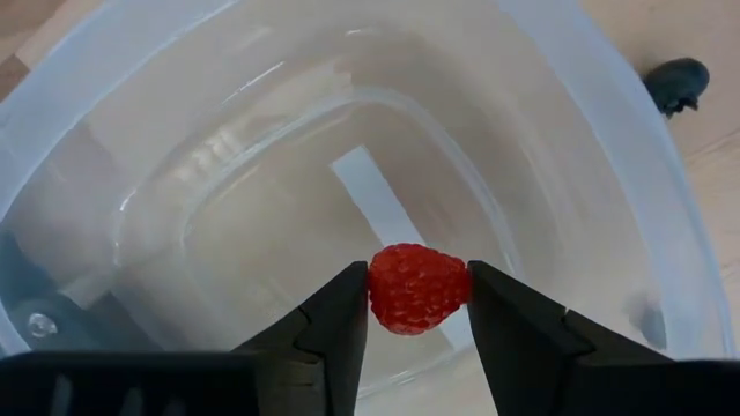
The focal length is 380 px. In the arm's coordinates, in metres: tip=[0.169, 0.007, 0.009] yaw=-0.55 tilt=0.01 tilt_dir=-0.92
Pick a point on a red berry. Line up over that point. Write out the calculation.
Red berry: pixel (417, 287)
Spot straight below the gripper: (407, 277)
Error right in the picture ≈ 0.002 m
Error up in the picture ≈ 0.005 m, ignoring height (the point only appears below the landing spot because of the viewpoint)
Picture right, in the arm's axes = (cos(yaw), sin(yaw)) = (cos(-0.55), sin(-0.55)) = (0.853, -0.523)
Picture up, in the arm's axes = (-sin(yaw), cos(yaw)) = (0.523, 0.853)
Move = error right × picture right + error up × picture up = 0.002 × (0.853, -0.523) + 0.005 × (0.523, 0.853) = (0.004, 0.003) m
Goal = tip + move = (0.169, 0.007) + (0.004, 0.003) = (0.173, 0.010) m
Length of the move = √(0.004² + 0.003²) = 0.005 m
Lined up before moving (within 0.02 m)? 0.005 < 0.02, so yes
